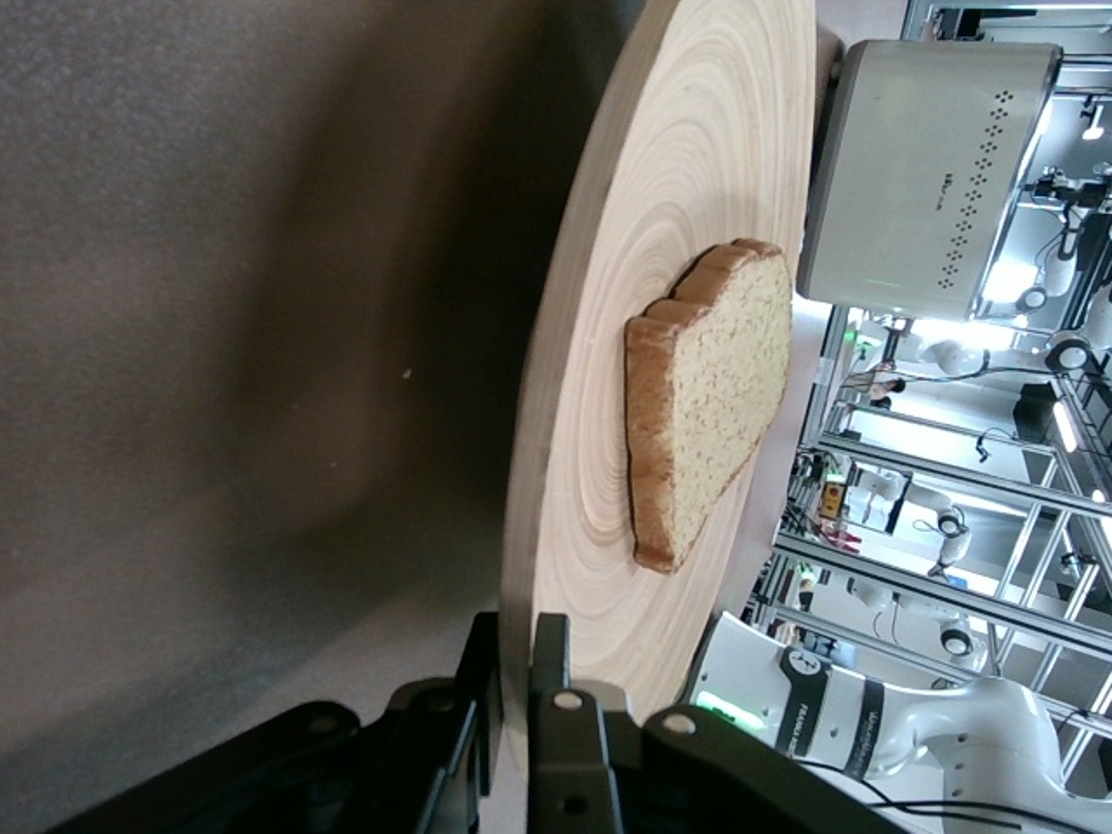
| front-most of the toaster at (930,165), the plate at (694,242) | the plate |
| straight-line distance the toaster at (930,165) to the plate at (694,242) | 45.8 cm |
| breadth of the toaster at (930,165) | 17.2 cm |
